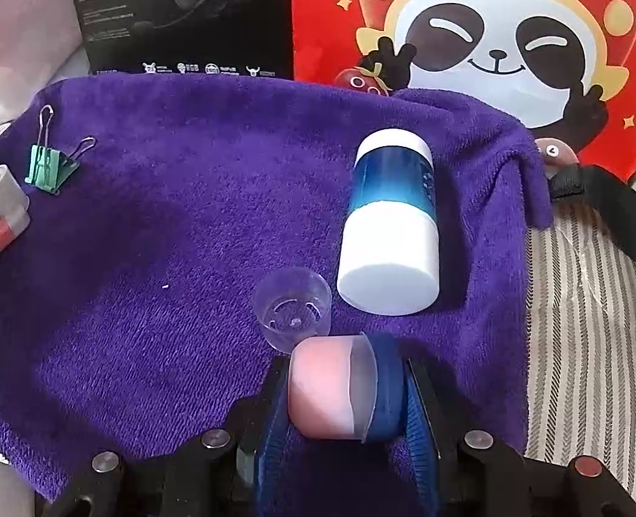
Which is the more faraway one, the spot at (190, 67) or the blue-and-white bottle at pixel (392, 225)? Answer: spot at (190, 67)
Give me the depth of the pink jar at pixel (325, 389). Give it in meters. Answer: 0.103
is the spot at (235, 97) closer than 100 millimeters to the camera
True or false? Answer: false
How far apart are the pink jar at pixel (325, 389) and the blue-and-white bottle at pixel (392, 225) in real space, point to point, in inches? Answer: 2.2
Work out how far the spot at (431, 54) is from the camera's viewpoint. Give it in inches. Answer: 6.4
